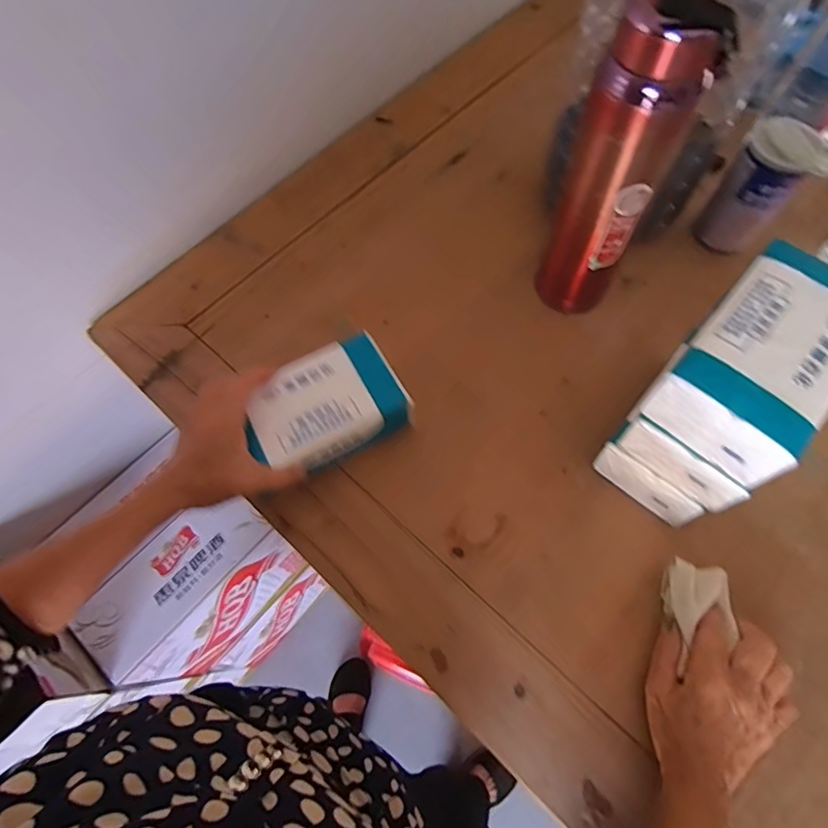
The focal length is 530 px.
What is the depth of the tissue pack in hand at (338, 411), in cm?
48.3
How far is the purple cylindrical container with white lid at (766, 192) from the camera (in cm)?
54.9
